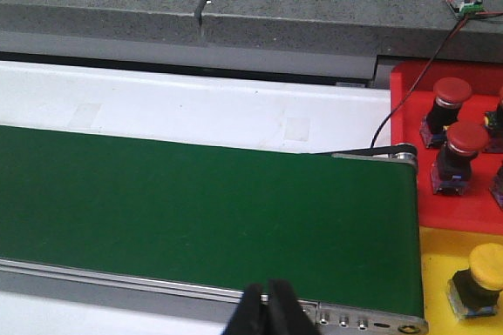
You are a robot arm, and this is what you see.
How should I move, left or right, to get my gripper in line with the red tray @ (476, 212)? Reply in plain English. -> Hmm, right.
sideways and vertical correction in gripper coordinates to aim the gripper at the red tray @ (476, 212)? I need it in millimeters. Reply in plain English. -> Shift 212mm right and 97mm down.
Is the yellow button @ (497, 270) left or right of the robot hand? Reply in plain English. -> Right, I think.
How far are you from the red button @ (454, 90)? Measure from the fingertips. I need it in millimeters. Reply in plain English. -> The red button @ (454, 90) is 406mm away.
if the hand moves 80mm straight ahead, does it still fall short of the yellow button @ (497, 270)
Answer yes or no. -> Yes
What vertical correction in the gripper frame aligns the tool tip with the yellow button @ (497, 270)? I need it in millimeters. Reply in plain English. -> Go 91mm down.
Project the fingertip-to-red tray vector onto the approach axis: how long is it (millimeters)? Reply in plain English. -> Something like 312mm.
